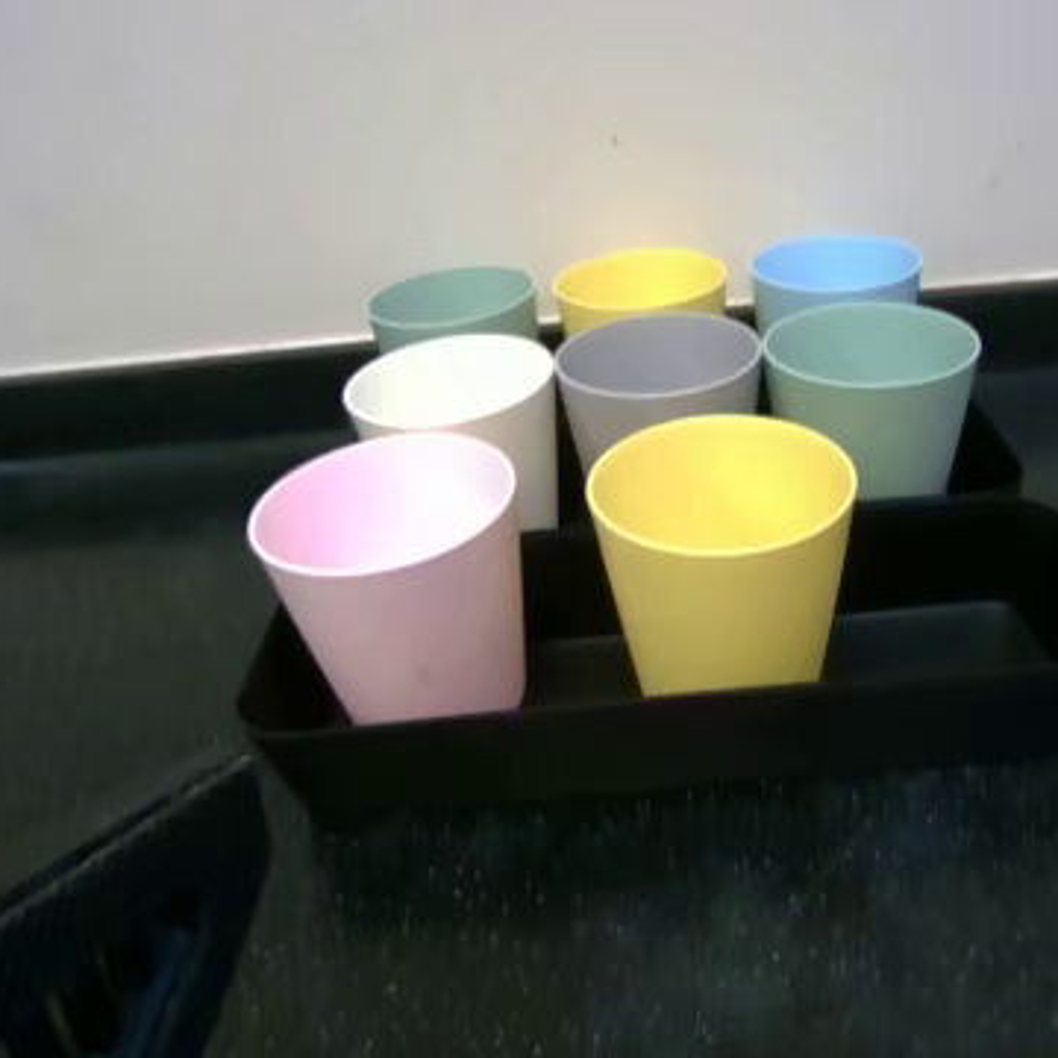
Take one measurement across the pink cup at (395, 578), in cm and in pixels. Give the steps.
True span: about 7.3 cm
Edge pixels: (277, 591), (522, 566)
Span in pixels = sqrt((522 - 277)^2 + (591 - 566)^2) = 246 px
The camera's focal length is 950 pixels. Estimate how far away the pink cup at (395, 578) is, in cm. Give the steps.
Depth = focal length * true span / span in pixels = 950 * 7.3 / 246 = 28.2 cm
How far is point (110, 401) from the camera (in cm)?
54.9
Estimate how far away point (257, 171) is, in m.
0.522
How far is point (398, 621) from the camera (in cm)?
27.6
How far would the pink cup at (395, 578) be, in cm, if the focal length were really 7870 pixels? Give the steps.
Depth = focal length * true span / span in pixels = 7870 * 7.3 / 246 = 233.5 cm
